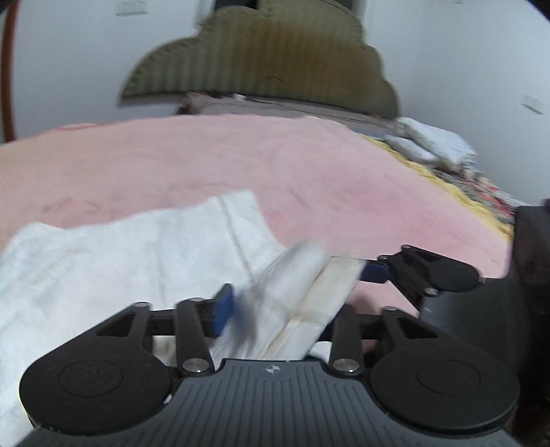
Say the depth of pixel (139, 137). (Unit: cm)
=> Roughly 47.6 cm.
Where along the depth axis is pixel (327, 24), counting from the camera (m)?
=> 1.214 m, roughly.
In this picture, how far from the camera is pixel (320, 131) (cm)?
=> It's 70.8 cm away.
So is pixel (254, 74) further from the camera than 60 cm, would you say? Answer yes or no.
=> yes
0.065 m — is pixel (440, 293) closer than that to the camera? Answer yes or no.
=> no
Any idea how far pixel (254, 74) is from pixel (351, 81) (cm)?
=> It's about 72.0 cm.
